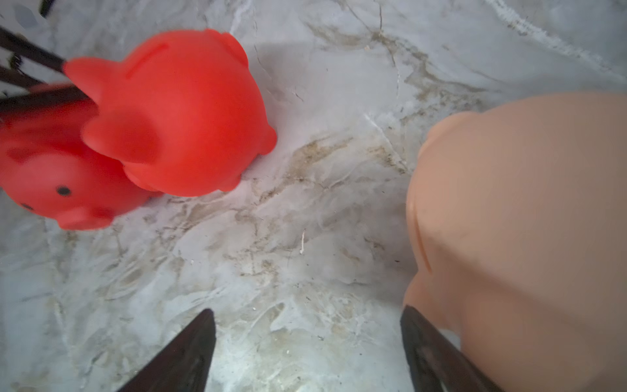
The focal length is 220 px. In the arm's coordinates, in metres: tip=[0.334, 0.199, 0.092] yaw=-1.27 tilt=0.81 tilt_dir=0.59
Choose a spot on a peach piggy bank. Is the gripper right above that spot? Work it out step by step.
Peach piggy bank: at (501, 159)
Where the gripper would land: (339, 299)
Error right in the picture ≈ 0.073 m
Error up in the picture ≈ 0.054 m
Picture right, in the arm's axes = (cos(yaw), sin(yaw)) = (cos(-1.27), sin(-1.27)) = (0.296, -0.955)
Picture up, in the arm's axes = (-sin(yaw), cos(yaw)) = (0.955, 0.296)
Move = error right * picture right + error up * picture up = 0.073 * (0.296, -0.955) + 0.054 * (0.955, 0.296) = (0.073, -0.054) m
Target = tip + move = (0.334, 0.199) + (0.073, -0.054) = (0.407, 0.145) m
Length of the move = sqrt(0.073^2 + (-0.054)^2) = 0.091 m
Lined up (within 0.02 m)? 0.091 >= 0.02, so no
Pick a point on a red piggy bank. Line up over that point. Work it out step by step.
Red piggy bank: at (181, 121)
Where the gripper would land: (339, 299)
Error right in the picture ≈ -0.078 m
Error up in the picture ≈ 0.097 m
Picture right, in the arm's axes = (cos(yaw), sin(yaw)) = (cos(-1.27), sin(-1.27)) = (0.296, -0.955)
Picture up, in the arm's axes = (-sin(yaw), cos(yaw)) = (0.955, 0.296)
Move = error right * picture right + error up * picture up = -0.078 * (0.296, -0.955) + 0.097 * (0.955, 0.296) = (0.070, 0.103) m
Target = tip + move = (0.334, 0.199) + (0.070, 0.103) = (0.404, 0.302) m
Length of the move = sqrt(0.070^2 + 0.103^2) = 0.125 m
Lined up to begin with (within 0.02 m)? 0.125 >= 0.02, so no
